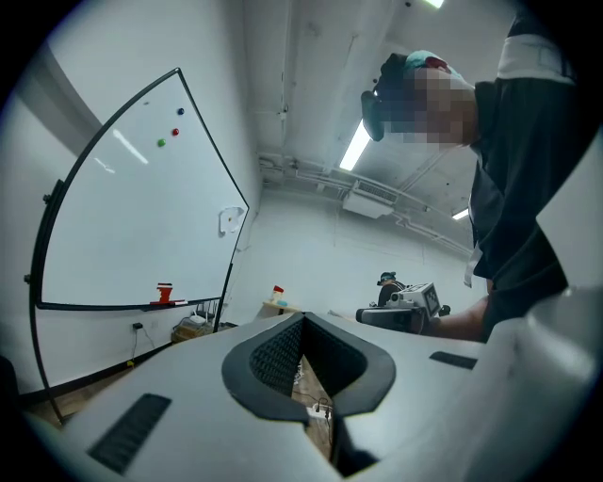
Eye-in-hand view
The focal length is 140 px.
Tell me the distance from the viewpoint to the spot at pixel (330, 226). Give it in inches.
118.6 inches

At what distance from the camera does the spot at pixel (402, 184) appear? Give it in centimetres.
249.8 centimetres

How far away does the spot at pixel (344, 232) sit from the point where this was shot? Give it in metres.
3.018 metres

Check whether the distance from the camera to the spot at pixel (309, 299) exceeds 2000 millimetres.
yes

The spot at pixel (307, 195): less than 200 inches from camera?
yes

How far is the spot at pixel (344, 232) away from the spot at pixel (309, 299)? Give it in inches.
62.6 inches

